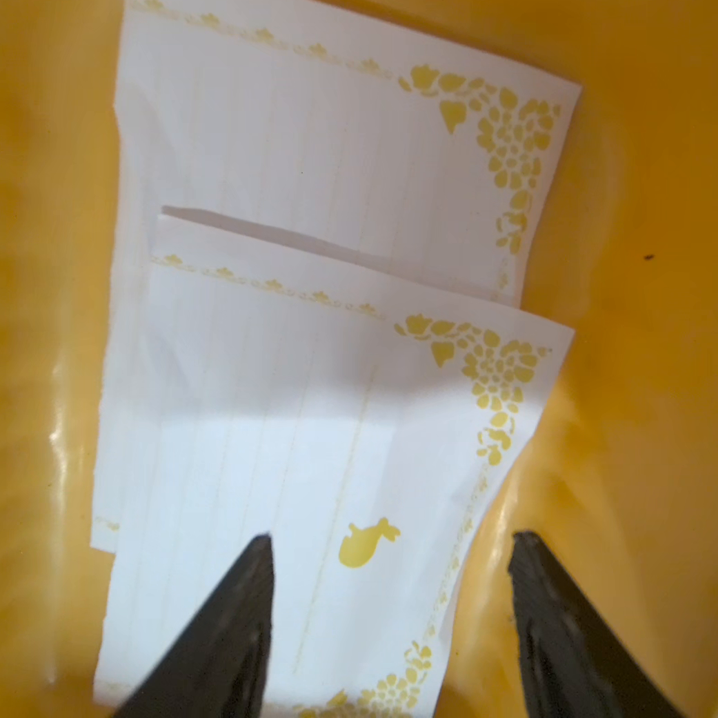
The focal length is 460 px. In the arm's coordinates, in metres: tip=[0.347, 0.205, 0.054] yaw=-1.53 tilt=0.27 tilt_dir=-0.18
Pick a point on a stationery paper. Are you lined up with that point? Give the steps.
Stationery paper: at (345, 394)
Going straight down, the gripper lands at: (395, 474)
Gap right in the picture: about -0.013 m
Gap up in the picture: about 0.022 m
Picture right, in the arm's axes = (cos(yaw), sin(yaw)) = (cos(-1.53), sin(-1.53)) = (0.041, -0.999)
Picture up, in the arm's axes = (-sin(yaw), cos(yaw)) = (0.999, 0.041)
Move = gap right * picture right + gap up * picture up = -0.013 * (0.041, -0.999) + 0.022 * (0.999, 0.041) = (0.021, 0.014) m
New position = tip + move = (0.347, 0.205) + (0.021, 0.014) = (0.368, 0.219) m
Distance to move = sqrt(0.021^2 + 0.014^2) = 0.025 m
Lined up (within 0.02 m)? 0.025 >= 0.02, so no
